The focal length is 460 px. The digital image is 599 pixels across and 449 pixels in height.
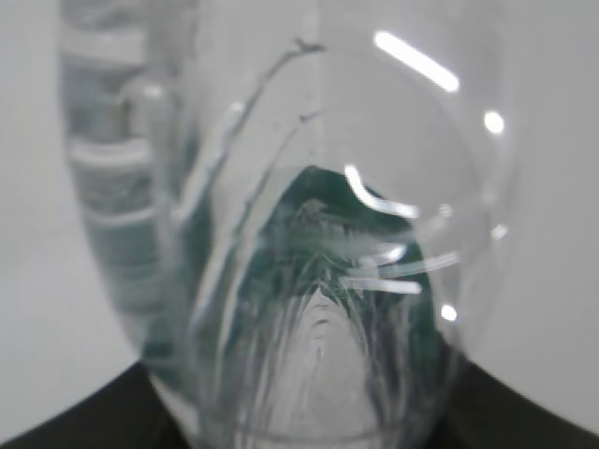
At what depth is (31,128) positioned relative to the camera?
265 mm

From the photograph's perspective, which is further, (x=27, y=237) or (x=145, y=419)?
(x=27, y=237)

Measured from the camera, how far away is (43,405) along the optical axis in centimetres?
30.2

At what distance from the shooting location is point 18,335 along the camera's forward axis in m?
0.27

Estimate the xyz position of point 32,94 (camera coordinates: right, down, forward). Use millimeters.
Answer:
(-153, -64, 262)

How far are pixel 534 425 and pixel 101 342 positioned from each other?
35.5 cm

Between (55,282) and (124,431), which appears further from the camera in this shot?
(55,282)

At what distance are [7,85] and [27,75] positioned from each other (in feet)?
0.05

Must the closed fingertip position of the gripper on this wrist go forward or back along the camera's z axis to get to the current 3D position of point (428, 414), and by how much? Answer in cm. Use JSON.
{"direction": "back", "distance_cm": 4.8}

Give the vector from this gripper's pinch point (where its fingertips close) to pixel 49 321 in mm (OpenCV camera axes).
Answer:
(-161, 48, 177)

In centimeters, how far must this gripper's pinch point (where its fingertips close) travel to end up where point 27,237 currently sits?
22.0

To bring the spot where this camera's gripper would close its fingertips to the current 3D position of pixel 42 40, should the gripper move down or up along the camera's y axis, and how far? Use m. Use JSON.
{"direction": "up", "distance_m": 0.121}

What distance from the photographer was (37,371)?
29.4 cm

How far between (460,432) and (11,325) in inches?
11.18

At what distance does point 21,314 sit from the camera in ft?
0.90

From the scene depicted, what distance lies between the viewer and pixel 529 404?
0.07m

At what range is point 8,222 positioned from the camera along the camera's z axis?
258mm

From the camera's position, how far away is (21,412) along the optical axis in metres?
0.28

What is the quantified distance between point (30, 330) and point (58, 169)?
0.10 metres

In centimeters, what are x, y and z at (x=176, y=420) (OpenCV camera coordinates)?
(-1.9, 3.2, 7.0)

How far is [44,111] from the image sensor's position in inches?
10.73

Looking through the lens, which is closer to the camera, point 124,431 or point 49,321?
point 124,431

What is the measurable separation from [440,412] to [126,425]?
0.147ft

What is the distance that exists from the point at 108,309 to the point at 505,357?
299 millimetres

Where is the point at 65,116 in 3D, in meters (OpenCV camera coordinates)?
(-0.146, -0.056, 0.286)
